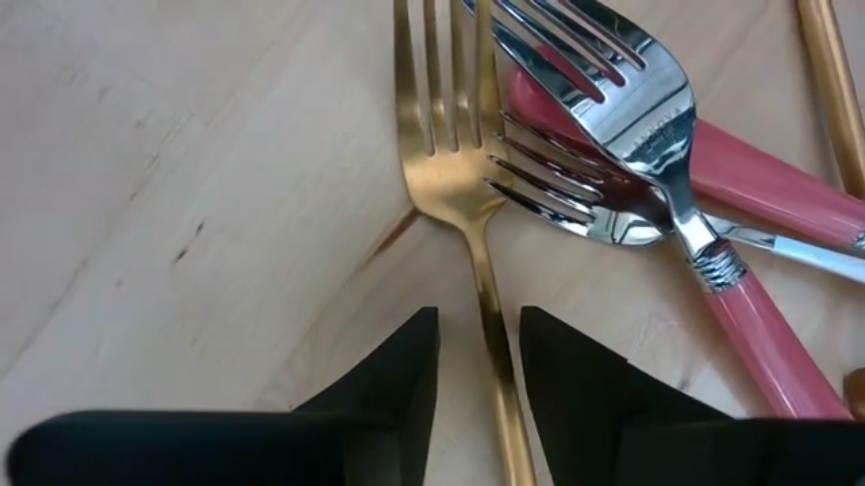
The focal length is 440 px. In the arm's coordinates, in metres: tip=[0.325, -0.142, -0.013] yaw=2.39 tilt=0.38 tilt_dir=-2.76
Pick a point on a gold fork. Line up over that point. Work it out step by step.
Gold fork: at (479, 254)
Spot straight below the gripper: (477, 323)
Error right in the image ≈ -0.001 m
Error up in the image ≈ 0.017 m
Image right, in the arm's axes = (cos(yaw), sin(yaw)) = (cos(2.39), sin(2.39)) = (-0.731, 0.683)
Image up, in the arm's axes = (-sin(yaw), cos(yaw)) = (-0.683, -0.731)
Move = error right × image right + error up × image up = -0.001 × (-0.731, 0.683) + 0.017 × (-0.683, -0.731) = (-0.011, -0.013) m
Target = tip + move = (0.325, -0.142) + (-0.011, -0.013) = (0.314, -0.155) m
Length of the move = √((-0.011)² + (-0.013)²) = 0.017 m
Lined up before moving (within 0.02 m)? 0.017 < 0.02, so yes
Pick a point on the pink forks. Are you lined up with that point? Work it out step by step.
Pink forks: at (685, 205)
Spot straight below the gripper: (477, 323)
Error right in the image ≈ 0.043 m
Error up in the image ≈ 0.028 m
Image right, in the arm's axes = (cos(yaw), sin(yaw)) = (cos(2.39), sin(2.39)) = (-0.731, 0.683)
Image up, in the arm's axes = (-sin(yaw), cos(yaw)) = (-0.683, -0.731)
Move = error right × image right + error up × image up = 0.043 × (-0.731, 0.683) + 0.028 × (-0.683, -0.731) = (-0.051, 0.009) m
Target = tip + move = (0.325, -0.142) + (-0.051, 0.009) = (0.274, -0.133) m
Length of the move = √((-0.051)² + 0.009²) = 0.052 m
Lined up (within 0.02 m)? 0.052 ≥ 0.02, so no
